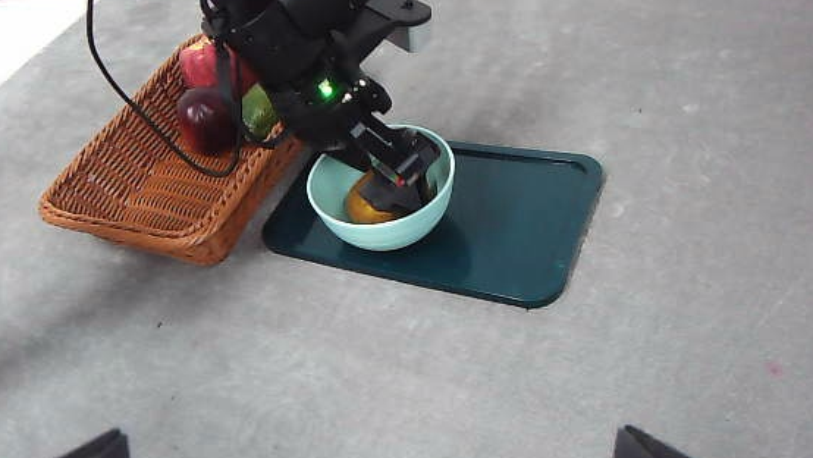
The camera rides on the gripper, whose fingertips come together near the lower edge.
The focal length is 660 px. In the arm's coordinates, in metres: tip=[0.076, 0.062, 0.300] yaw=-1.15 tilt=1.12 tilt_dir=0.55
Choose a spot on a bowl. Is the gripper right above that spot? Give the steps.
Bowl: at (332, 210)
Going straight down, the gripper lands: below the picture
Error right in the picture ~ -0.095 m
Error up in the picture ~ 0.349 m
Picture right, in the arm's axes = (cos(yaw), sin(yaw)) = (cos(-1.15), sin(-1.15)) = (0.408, -0.913)
Picture up, in the arm's axes = (-sin(yaw), cos(yaw)) = (0.913, 0.408)
Move = error right * picture right + error up * picture up = -0.095 * (0.408, -0.913) + 0.349 * (0.913, 0.408) = (0.280, 0.229) m
Target = tip + move = (0.076, 0.062) + (0.280, 0.229) = (0.356, 0.291) m
Distance to move = sqrt(0.280**2 + 0.229**2) = 0.362 m
Lined up (within 0.02 m)? 0.362 >= 0.02, so no
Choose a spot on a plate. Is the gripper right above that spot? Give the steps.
Plate: at (521, 234)
Going straight down, the gripper lands: below the picture
Error right in the picture ~ 0.051 m
Error up in the picture ~ 0.328 m
Picture right, in the arm's axes = (cos(yaw), sin(yaw)) = (cos(-1.15), sin(-1.15)) = (0.408, -0.913)
Picture up, in the arm's axes = (-sin(yaw), cos(yaw)) = (0.913, 0.408)
Move = error right * picture right + error up * picture up = 0.051 * (0.408, -0.913) + 0.328 * (0.913, 0.408) = (0.320, 0.087) m
Target = tip + move = (0.076, 0.062) + (0.320, 0.087) = (0.396, 0.149) m
Distance to move = sqrt(0.320**2 + 0.087**2) = 0.332 m
Lined up (within 0.02 m)? 0.332 >= 0.02, so no
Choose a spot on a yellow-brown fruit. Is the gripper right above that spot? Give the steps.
Yellow-brown fruit: at (367, 204)
Going straight down, the gripper lands: below the picture
Error right in the picture ~ -0.064 m
Error up in the picture ~ 0.345 m
Picture right, in the arm's axes = (cos(yaw), sin(yaw)) = (cos(-1.15), sin(-1.15)) = (0.408, -0.913)
Picture up, in the arm's axes = (-sin(yaw), cos(yaw)) = (0.913, 0.408)
Move = error right * picture right + error up * picture up = -0.064 * (0.408, -0.913) + 0.345 * (0.913, 0.408) = (0.289, 0.199) m
Target = tip + move = (0.076, 0.062) + (0.289, 0.199) = (0.365, 0.261) m
Distance to move = sqrt(0.289**2 + 0.199**2) = 0.351 m
Lined up (within 0.02 m)? 0.351 >= 0.02, so no
